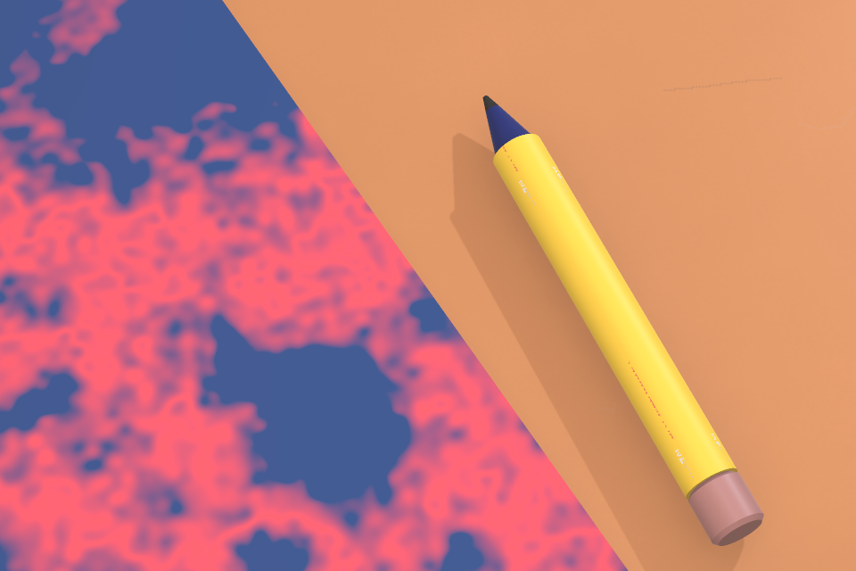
### What depth does the camera see the marker near (623, 333) at? Use meters.
0.385

### What depth does the camera see the point at (675, 466) at? Use meters.
0.374

### What depth does the camera see the point at (589, 233) at? Use meters.
0.397

### What depth does the camera see the point at (459, 499) at? Use meters.
0.380

### What depth does the camera see the point at (504, 136) at? Use meters.
0.410

